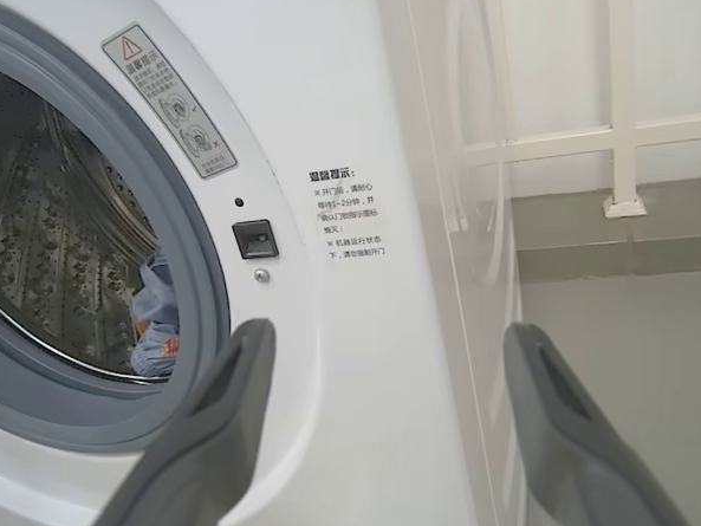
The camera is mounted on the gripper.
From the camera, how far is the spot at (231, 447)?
0.082 metres
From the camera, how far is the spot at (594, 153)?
1.021 metres
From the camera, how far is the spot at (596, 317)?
0.934 metres
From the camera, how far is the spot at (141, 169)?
0.311 metres
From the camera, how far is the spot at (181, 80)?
0.282 metres
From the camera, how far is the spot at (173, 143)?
0.302 metres
